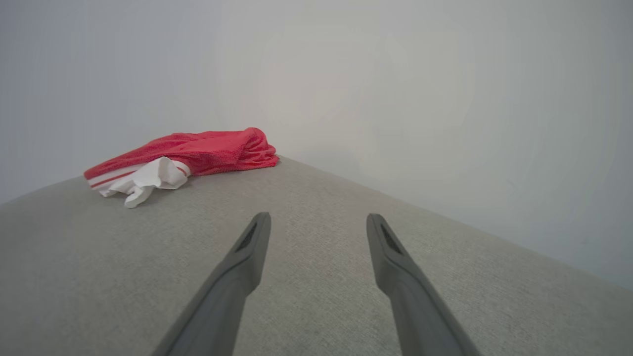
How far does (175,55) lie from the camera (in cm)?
84.1

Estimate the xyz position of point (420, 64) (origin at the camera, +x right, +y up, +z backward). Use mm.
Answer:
(206, 221, -474)

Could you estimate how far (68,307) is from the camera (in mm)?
201

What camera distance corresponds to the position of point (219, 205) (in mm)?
330

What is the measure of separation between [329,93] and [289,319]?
21.27 inches

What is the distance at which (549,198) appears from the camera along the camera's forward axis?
0.416 meters

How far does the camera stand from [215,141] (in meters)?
0.424

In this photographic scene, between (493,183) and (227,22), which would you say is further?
(227,22)

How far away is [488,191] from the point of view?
47.3 centimetres

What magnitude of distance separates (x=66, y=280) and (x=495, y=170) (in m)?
0.637

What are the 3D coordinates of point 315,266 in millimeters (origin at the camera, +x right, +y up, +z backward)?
(0, -88, -240)

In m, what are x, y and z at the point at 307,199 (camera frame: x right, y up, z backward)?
(-0.011, -0.033, -0.361)

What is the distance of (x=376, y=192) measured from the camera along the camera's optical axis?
1.342ft

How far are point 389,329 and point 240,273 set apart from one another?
163mm

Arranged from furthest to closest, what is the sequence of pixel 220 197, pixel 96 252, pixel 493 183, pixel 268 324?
pixel 493 183 > pixel 220 197 > pixel 96 252 > pixel 268 324

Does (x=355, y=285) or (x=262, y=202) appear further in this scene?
(x=262, y=202)

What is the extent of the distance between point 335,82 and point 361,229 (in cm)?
42.2

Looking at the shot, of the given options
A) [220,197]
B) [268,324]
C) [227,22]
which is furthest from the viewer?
[227,22]

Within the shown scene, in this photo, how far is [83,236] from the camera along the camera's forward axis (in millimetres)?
276

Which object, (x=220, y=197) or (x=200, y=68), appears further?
(x=200, y=68)

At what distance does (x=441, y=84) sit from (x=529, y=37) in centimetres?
14.3

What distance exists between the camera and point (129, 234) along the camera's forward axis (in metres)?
0.278

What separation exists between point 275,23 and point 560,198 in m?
0.730
